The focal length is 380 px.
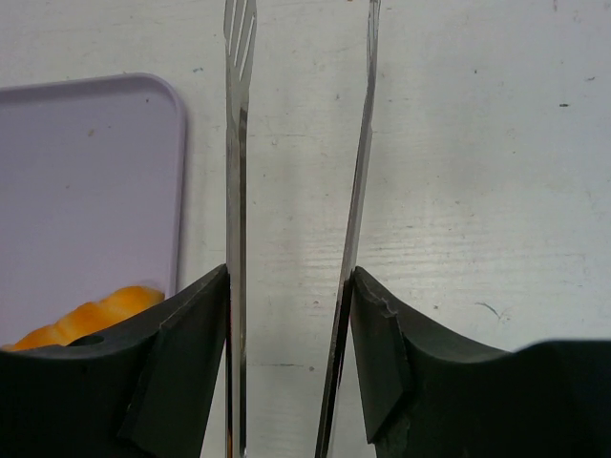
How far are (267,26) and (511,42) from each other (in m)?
0.152

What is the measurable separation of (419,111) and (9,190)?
27.0 centimetres

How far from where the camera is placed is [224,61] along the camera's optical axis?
24.5 centimetres

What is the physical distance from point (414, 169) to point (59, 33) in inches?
10.73

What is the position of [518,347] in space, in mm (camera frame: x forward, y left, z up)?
(185, -107, -57)

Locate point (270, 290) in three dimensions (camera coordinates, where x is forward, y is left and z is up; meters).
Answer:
(0.210, 0.020, -0.031)

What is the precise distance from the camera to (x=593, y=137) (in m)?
0.201

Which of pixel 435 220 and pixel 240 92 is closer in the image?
pixel 435 220

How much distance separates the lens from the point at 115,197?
234mm

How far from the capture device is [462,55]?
8.77 inches

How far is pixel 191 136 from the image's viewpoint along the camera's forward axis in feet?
0.778

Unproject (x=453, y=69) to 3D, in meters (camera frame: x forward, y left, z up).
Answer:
(0.222, -0.089, 0.099)

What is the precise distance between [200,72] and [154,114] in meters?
0.042

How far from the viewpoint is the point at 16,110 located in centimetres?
26.0

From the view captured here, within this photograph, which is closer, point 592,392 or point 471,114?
point 592,392

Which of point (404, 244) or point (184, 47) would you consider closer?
point (404, 244)

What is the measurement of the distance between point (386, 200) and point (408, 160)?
0.027 metres

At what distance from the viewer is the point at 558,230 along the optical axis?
0.194m

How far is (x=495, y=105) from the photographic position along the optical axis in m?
0.213

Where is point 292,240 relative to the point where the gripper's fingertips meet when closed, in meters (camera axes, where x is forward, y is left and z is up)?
(0.065, 0.001, 0.013)

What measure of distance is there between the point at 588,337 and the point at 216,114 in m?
0.241

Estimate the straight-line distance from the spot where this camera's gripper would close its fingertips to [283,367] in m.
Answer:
0.075

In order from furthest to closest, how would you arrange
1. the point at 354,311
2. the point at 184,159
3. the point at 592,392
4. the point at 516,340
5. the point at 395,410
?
the point at 184,159 → the point at 516,340 → the point at 354,311 → the point at 395,410 → the point at 592,392

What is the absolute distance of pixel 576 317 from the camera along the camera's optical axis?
18.4 cm

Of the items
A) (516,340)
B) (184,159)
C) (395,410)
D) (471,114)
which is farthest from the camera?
(184,159)

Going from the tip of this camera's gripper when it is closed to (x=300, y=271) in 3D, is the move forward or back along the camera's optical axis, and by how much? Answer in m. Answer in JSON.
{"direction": "forward", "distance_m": 0.060}

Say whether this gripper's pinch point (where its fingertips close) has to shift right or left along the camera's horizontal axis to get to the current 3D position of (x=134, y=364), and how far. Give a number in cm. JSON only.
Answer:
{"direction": "left", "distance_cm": 2.4}
